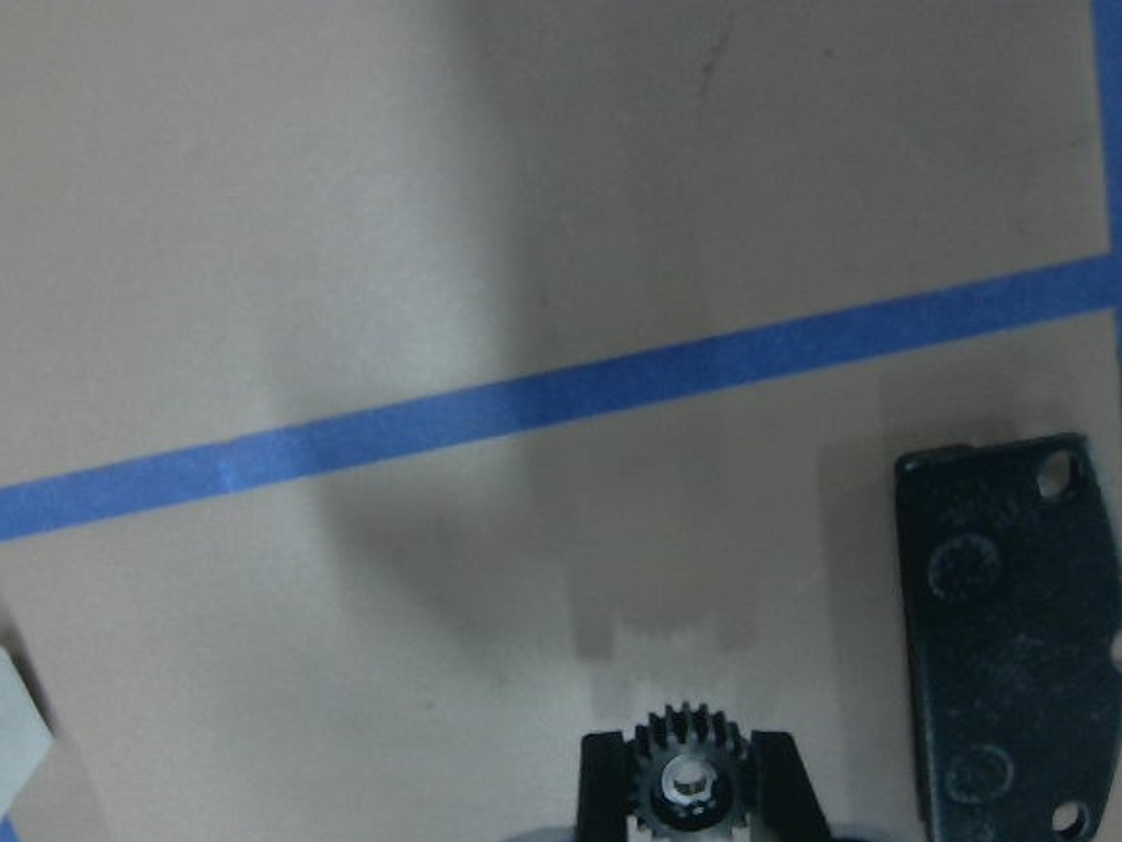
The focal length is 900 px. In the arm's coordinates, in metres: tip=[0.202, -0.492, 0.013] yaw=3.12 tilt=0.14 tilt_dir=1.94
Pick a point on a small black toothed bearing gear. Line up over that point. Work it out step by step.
Small black toothed bearing gear: at (692, 788)
Going straight down, the gripper lands at: (686, 788)
Offset right in the picture ≈ 0.000 m
Offset up in the picture ≈ 0.004 m
Picture right, in the arm's axes = (cos(yaw), sin(yaw)) = (cos(3.12), sin(3.12)) = (-1.000, 0.022)
Picture up, in the arm's axes = (-sin(yaw), cos(yaw)) = (-0.022, -1.000)
Move = offset right × picture right + offset up × picture up = 0.000 × (-1.000, 0.022) + 0.004 × (-0.022, -1.000) = (0.000, -0.004) m
Goal = tip + move = (0.202, -0.492) + (0.000, -0.004) = (0.202, -0.496) m
Distance to move = √(0.000² + (-0.004)²) = 0.004 m
Lined up before the move (within 0.02 m)? 0.004 < 0.02, so yes
